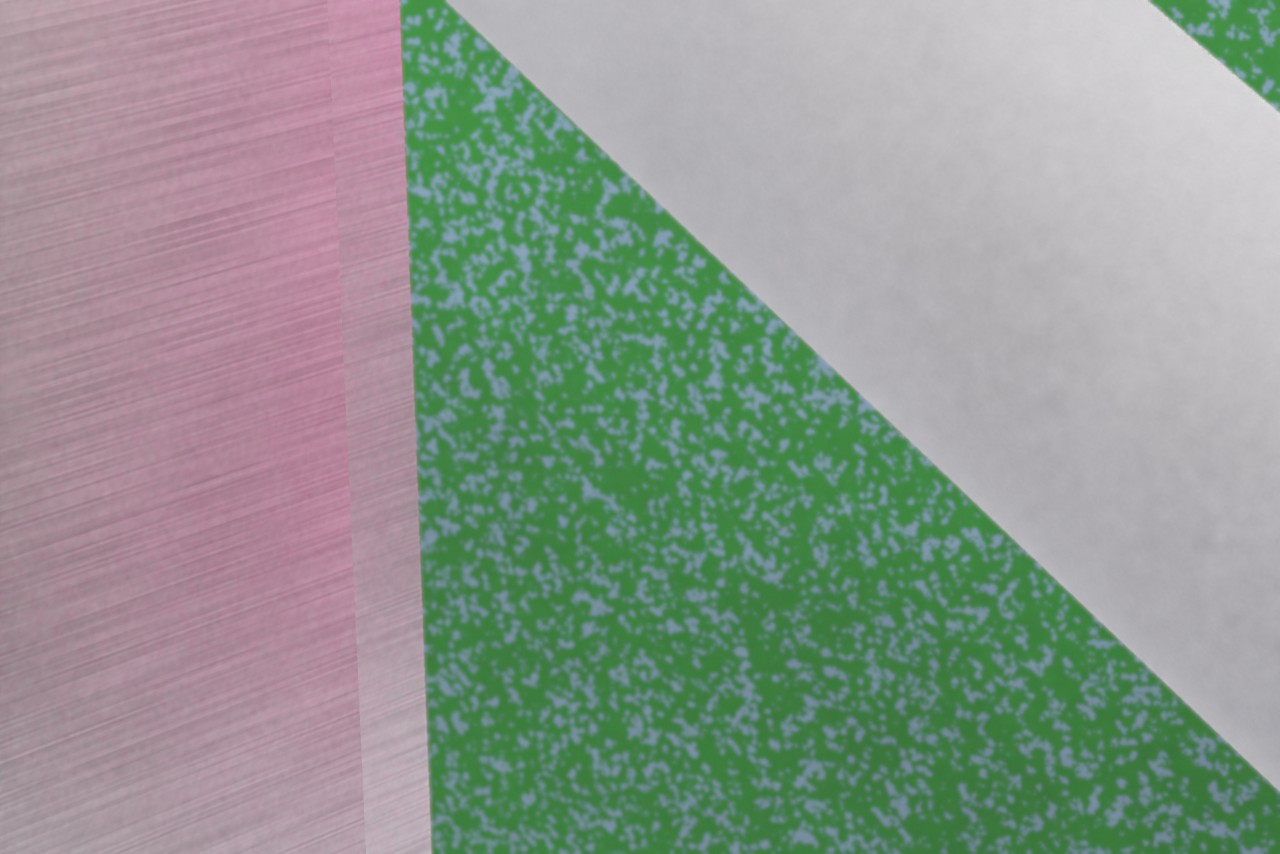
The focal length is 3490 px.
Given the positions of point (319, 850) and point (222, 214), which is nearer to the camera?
point (222, 214)

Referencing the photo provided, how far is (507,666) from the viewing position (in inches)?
34.87

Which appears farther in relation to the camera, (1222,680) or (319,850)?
(1222,680)

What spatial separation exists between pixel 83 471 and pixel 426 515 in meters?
0.55

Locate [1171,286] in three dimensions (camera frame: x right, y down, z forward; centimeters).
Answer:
(6.4, -1.7, 42.3)

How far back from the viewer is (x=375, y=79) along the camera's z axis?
0.36 meters

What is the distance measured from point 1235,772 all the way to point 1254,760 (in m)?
0.36

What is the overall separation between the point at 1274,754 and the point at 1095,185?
0.239ft

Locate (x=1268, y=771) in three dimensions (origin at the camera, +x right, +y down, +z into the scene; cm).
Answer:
(7.8, 4.3, 43.4)

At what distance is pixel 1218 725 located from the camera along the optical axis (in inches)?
17.22

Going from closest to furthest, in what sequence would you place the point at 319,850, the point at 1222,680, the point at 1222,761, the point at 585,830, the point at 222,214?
the point at 222,214 < the point at 319,850 < the point at 1222,680 < the point at 1222,761 < the point at 585,830

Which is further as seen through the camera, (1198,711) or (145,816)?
(1198,711)

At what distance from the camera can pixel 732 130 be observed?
45.0 centimetres

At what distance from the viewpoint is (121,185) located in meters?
0.33

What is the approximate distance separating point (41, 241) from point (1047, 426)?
0.15 meters

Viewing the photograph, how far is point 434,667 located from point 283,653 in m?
0.55

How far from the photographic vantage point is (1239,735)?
0.43 m

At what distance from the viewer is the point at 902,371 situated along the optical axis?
1.461ft

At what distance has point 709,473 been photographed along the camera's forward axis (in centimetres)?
83.5

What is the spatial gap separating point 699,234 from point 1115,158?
2.61 inches

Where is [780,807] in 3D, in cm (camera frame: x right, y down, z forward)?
(3.4, 9.3, 85.6)

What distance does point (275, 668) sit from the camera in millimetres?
354

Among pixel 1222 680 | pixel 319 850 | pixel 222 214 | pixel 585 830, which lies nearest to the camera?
pixel 222 214
